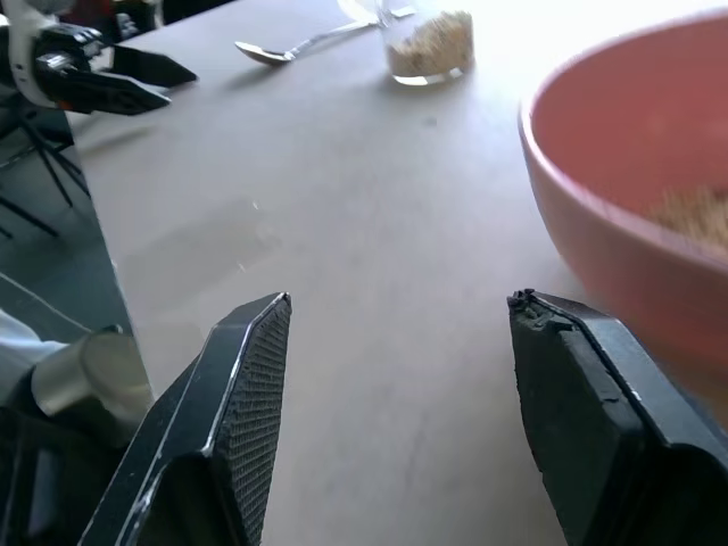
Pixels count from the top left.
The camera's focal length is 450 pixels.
Q1. Nearer to camera: the surface at column 642, row 42, or the surface at column 116, row 131?
[A] the surface at column 116, row 131
[B] the surface at column 642, row 42
A1. B

Q2. How much is the distance from the surface at column 352, row 385 to the surface at column 264, row 503?
[A] 2.3 centimetres
[B] 5.8 centimetres
[C] 3.7 centimetres
[D] 9.0 centimetres
A2. D

Q3. Judge whether the surface at column 264, row 503 lies more than 10 centimetres away from the camera.
[A] Yes
[B] No
A3. B

Q4. What's the depth of the surface at column 352, row 385 in this frame?
[A] 64.3 centimetres
[B] 32.4 centimetres
[C] 16.3 centimetres
[D] 8.2 centimetres
A4. C

Q5. What distance separates the surface at column 284, row 295 from the camera?
[A] 15.5 centimetres
[B] 6.5 centimetres
[C] 10.0 centimetres
A5. C

Q6. closer to camera: the surface at column 386, row 509 or the surface at column 660, row 203?
[A] the surface at column 660, row 203
[B] the surface at column 386, row 509
A6. B

